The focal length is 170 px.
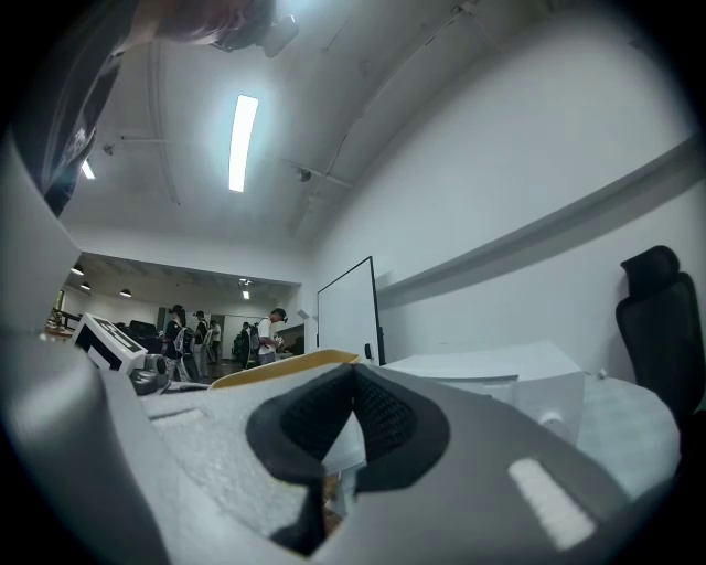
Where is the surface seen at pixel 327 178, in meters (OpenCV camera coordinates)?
(-0.356, -1.354, 1.973)

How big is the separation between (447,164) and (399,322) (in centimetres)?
130.7

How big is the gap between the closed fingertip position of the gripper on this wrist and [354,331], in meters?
1.362

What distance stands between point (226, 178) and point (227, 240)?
3.599ft

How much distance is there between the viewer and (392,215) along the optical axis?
1.443 meters

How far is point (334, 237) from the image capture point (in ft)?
8.028

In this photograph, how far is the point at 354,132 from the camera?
1.482 meters

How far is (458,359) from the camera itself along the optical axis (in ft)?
1.274

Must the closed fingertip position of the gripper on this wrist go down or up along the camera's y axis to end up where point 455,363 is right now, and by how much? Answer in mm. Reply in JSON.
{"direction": "down", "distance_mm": 149}

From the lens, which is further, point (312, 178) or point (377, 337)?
point (312, 178)

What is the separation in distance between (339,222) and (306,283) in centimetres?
134.2

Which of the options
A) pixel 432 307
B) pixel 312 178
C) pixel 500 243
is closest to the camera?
pixel 500 243

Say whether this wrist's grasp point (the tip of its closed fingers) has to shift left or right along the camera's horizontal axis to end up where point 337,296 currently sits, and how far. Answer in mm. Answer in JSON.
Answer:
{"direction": "left", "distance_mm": 177}

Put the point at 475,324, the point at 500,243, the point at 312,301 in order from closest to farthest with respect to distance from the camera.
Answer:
1. the point at 500,243
2. the point at 475,324
3. the point at 312,301

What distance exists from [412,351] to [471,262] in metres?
0.802

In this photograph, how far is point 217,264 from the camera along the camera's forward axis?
2330 mm

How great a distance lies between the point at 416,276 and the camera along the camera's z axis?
3.913 feet

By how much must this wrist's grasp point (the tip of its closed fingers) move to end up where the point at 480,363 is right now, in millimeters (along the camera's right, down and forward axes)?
(281, 126, 182)

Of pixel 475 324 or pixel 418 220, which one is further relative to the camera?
pixel 418 220

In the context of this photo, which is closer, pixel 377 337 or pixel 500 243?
pixel 500 243

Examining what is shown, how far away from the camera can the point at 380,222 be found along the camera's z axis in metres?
1.586

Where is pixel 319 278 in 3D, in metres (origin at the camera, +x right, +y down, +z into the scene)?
(-0.587, -0.043, 2.769)

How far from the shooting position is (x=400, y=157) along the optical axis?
1.410m

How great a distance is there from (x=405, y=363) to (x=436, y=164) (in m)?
1.385

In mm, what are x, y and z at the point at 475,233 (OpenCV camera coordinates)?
(698, -274, 812)

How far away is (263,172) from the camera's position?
186.4cm

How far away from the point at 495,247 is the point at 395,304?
2.965 ft
